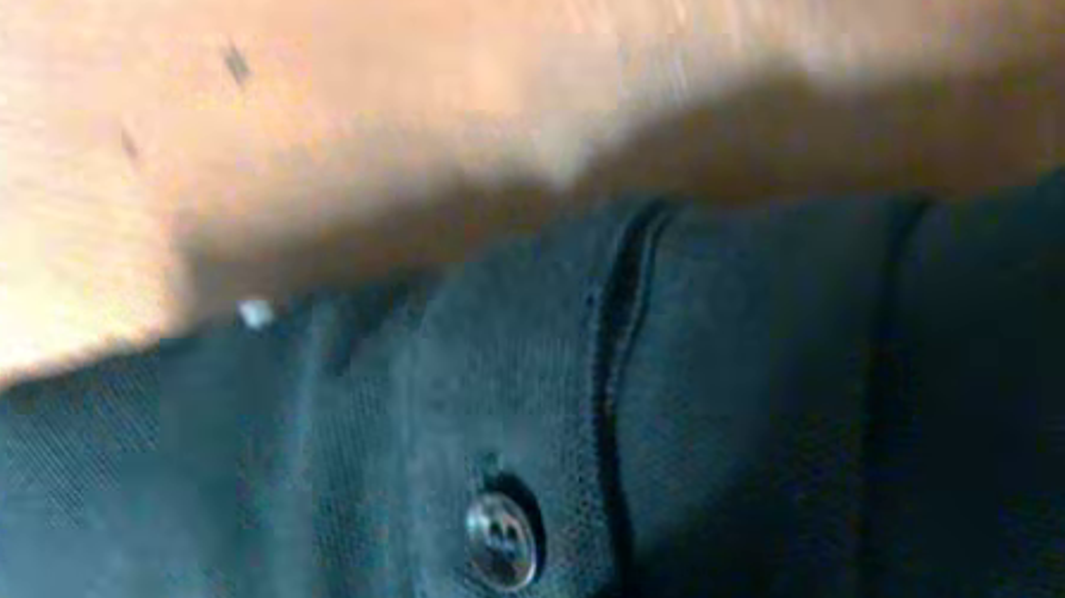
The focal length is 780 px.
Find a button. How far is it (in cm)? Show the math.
Location: (499, 525)
Edges: (493, 490), (512, 591)
Span in the image = √((512 - 493)² + (591 - 490)²) = 103 px
Actual span ≈ 1.3 cm
Distance from the camera = focal length × actual span / span in the image = 780 × 1.3 / 103 = 9.8 cm
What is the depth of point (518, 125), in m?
0.125
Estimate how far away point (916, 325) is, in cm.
8.6
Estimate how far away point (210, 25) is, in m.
0.145
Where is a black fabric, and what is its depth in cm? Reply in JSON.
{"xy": [842, 410], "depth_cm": 8.6}
